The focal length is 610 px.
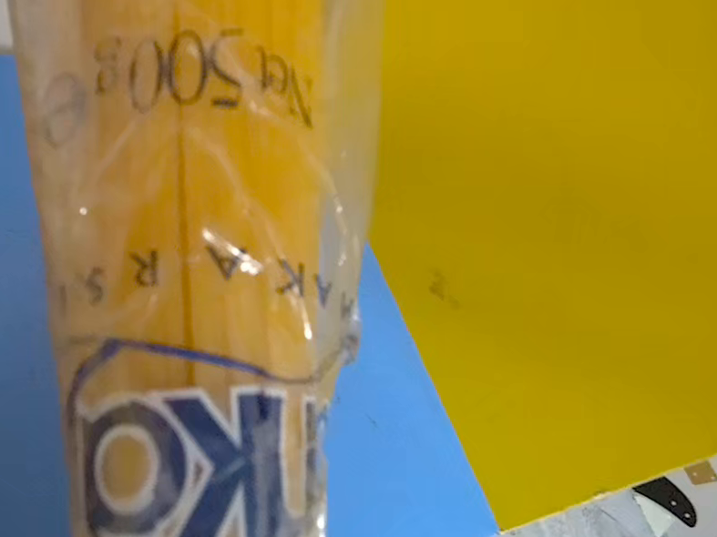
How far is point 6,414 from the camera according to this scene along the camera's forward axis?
0.490ft

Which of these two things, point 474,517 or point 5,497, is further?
point 474,517

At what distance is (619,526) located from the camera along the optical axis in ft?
1.48

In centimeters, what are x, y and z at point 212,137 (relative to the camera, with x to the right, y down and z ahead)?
(-1.6, -1.3, 6.5)

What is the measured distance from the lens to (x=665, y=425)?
16.7 centimetres

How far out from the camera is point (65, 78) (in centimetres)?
6.6

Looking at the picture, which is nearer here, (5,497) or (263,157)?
(263,157)

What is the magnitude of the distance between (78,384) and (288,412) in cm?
2.3

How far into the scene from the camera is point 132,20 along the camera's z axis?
0.07 metres

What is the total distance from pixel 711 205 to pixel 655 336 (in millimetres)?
31

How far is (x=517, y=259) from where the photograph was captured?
0.644 ft

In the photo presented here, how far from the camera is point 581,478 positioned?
18.6 cm

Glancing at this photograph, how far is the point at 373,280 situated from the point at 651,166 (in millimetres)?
102

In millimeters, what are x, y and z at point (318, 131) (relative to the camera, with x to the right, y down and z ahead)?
(-6, -15, 76)

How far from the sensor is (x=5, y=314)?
16.3 cm

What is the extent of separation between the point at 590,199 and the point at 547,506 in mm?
84

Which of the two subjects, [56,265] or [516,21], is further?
[516,21]
